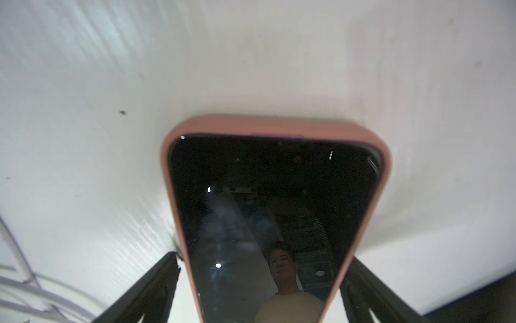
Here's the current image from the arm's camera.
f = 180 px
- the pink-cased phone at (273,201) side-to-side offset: right: 6 mm
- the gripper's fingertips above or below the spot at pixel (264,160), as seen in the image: below
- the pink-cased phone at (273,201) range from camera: 68 mm
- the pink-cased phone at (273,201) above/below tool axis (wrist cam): up: 44 mm
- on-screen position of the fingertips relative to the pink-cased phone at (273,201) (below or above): below
